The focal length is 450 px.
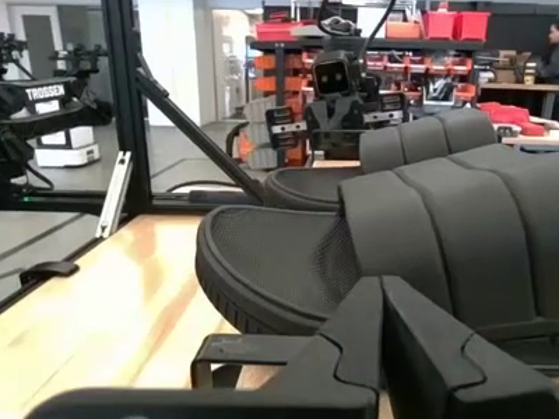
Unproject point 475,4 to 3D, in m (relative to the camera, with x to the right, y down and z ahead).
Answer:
(1.751, -1.828, 3.857)

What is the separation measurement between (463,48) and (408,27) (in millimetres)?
269

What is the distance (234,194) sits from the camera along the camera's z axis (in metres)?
0.774

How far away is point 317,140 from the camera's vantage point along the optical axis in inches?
23.23

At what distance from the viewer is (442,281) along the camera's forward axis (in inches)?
5.08

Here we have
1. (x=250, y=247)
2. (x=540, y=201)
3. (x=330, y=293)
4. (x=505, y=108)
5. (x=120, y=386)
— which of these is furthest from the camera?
(x=505, y=108)

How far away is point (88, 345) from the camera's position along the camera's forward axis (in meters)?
0.422

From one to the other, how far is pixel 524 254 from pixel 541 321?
0.83 inches

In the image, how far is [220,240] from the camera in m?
0.188

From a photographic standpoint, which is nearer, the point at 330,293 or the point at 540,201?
the point at 540,201

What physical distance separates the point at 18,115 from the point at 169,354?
561 mm

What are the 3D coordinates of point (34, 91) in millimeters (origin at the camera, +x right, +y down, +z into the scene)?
(-388, -188, 772)

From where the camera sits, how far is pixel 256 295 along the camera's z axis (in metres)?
0.156

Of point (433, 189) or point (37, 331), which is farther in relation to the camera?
point (37, 331)

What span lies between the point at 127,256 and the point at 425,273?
53.6cm

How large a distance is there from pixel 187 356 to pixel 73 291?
0.194 metres

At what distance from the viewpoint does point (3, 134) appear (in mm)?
775

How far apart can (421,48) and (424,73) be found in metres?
0.111

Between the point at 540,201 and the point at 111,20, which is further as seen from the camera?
the point at 111,20

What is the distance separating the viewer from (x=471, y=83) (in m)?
2.019

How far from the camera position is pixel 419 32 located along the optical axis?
6.614ft

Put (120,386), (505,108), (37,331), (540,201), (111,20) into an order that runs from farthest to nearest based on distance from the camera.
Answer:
(505,108) → (111,20) → (37,331) → (120,386) → (540,201)

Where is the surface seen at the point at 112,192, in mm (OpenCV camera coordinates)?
(-248, -26, 715)
